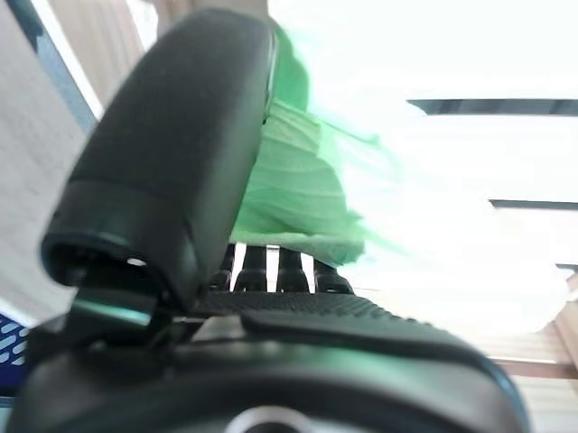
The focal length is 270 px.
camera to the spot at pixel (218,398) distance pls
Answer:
Approximately 43 millimetres.
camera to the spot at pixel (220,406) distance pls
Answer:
Approximately 43 millimetres.
